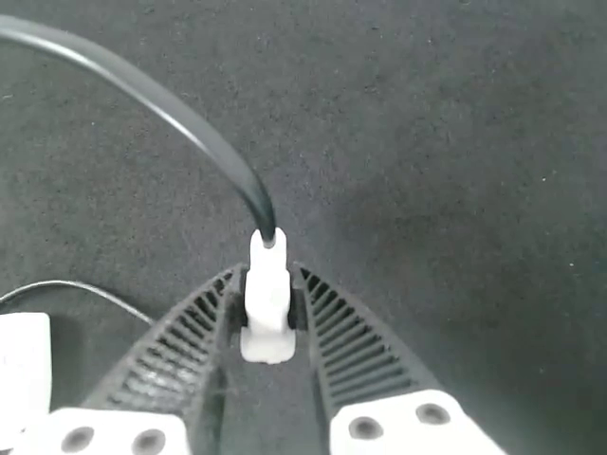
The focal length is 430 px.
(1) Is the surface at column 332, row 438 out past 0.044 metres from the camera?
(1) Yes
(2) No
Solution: (1) Yes
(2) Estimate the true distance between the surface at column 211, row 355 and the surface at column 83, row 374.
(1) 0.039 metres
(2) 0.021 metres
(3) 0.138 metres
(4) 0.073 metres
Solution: (3) 0.138 metres
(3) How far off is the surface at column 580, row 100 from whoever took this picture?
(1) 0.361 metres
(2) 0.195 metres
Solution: (2) 0.195 metres
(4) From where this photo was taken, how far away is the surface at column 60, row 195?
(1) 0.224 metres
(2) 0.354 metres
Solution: (1) 0.224 metres
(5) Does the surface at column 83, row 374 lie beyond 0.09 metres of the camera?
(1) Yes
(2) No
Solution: (1) Yes
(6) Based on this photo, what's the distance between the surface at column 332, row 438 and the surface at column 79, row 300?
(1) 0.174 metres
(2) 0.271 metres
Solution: (1) 0.174 metres
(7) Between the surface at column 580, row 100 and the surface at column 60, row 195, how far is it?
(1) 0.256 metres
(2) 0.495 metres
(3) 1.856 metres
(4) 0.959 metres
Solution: (1) 0.256 metres
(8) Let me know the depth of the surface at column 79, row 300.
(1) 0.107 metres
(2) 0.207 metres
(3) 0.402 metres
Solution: (2) 0.207 metres
